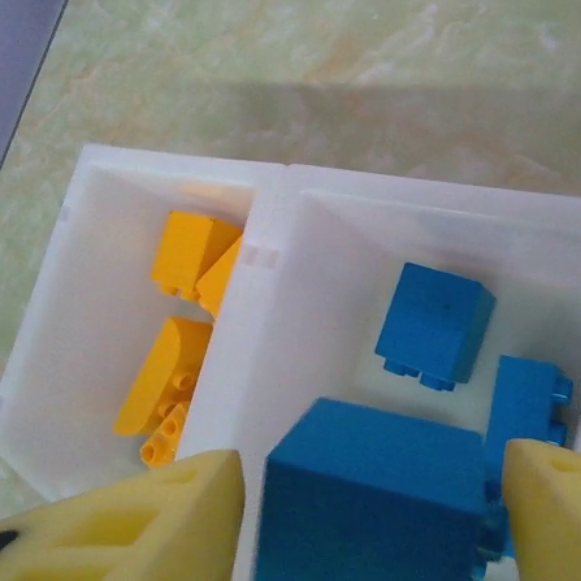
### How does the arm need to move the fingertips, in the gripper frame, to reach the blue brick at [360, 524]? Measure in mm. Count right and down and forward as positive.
(-2, +5, -8)

